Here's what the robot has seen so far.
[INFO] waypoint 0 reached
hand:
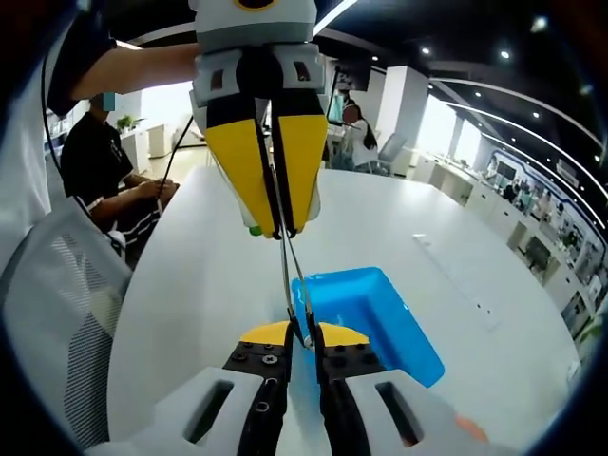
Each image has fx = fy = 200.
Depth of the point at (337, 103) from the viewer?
1.575 meters

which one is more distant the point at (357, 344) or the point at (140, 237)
the point at (140, 237)

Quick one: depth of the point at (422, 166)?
2.686 meters

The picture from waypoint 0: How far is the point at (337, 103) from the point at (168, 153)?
3.383 meters

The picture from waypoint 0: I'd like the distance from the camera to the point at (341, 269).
0.318 meters

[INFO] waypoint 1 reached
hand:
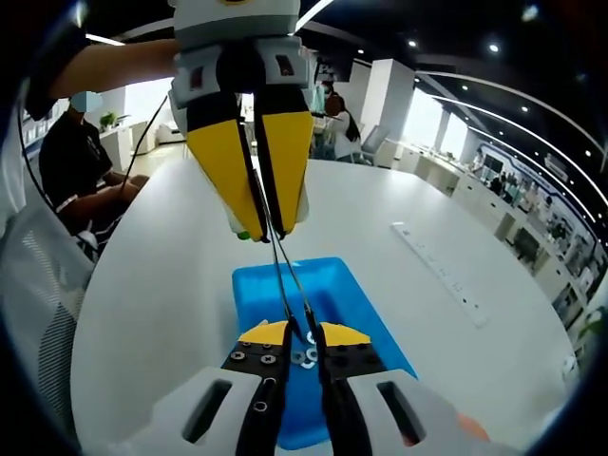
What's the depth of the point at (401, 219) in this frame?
0.468 meters

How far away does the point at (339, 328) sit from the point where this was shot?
0.095 meters

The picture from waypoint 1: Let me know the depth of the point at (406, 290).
0.270 meters

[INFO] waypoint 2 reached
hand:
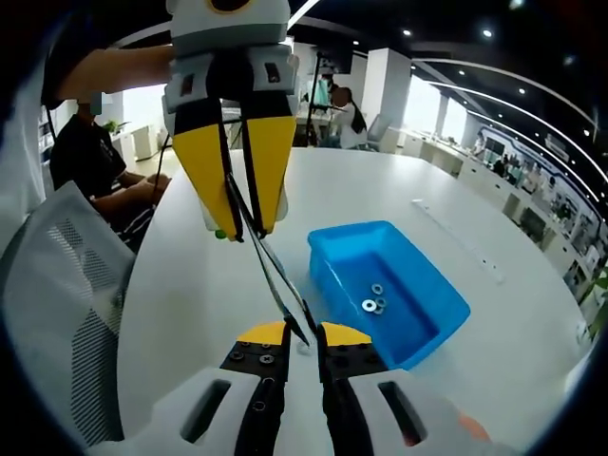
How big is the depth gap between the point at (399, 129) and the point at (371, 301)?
3.008 meters

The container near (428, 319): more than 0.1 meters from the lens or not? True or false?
true

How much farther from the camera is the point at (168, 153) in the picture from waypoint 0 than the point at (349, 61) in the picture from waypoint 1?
1.857 meters

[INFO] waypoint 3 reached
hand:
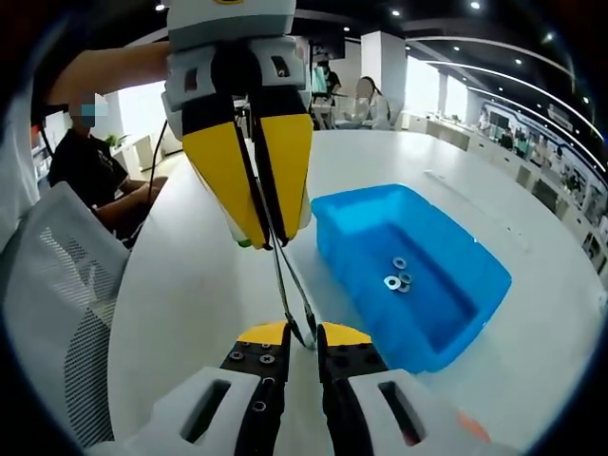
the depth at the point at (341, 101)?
1.804 meters

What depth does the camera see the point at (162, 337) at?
0.122 meters

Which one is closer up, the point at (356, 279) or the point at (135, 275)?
the point at (356, 279)

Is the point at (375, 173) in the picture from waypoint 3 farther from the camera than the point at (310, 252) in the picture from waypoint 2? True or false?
true

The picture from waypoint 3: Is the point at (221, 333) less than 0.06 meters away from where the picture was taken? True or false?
false

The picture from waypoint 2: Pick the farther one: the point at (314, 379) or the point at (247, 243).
the point at (247, 243)

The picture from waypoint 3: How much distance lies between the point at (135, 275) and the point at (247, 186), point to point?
0.222 meters

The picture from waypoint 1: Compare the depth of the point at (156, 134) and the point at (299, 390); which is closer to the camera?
the point at (299, 390)

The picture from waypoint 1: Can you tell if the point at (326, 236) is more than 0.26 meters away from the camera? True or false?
true

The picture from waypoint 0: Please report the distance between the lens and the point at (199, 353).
0.168 meters

